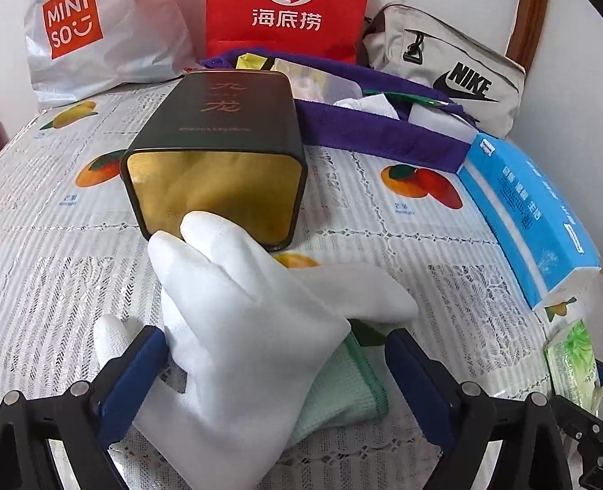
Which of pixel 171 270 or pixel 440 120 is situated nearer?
pixel 171 270

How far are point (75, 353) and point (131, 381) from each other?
0.055m

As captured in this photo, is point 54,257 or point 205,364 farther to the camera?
point 54,257

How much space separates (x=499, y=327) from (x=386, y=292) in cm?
9.8

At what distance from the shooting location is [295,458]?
8.4 centimetres

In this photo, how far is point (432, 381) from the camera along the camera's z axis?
7.1 centimetres

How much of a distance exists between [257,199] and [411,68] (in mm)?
402

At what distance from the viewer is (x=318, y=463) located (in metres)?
0.084

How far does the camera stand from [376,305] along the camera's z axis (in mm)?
114

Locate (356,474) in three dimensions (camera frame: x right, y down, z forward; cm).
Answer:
(2.5, 9.1, 8.2)

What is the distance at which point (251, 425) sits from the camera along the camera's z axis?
81mm

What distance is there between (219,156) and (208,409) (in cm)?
9.5

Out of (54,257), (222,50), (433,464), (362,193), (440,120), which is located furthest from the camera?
(222,50)

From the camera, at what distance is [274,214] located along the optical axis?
12.9 centimetres

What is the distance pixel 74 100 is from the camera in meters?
0.248

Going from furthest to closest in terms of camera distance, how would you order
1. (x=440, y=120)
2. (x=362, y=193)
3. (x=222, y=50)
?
1. (x=222, y=50)
2. (x=440, y=120)
3. (x=362, y=193)

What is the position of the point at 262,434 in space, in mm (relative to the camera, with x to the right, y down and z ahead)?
(-12, 66, 80)

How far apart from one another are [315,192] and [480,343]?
145mm

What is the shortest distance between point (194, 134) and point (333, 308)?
3.55 inches

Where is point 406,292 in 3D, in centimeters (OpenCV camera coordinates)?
(5.0, 2.2, 12.4)

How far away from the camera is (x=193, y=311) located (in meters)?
0.091

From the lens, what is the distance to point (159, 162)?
0.323ft

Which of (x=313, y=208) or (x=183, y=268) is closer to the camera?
(x=183, y=268)
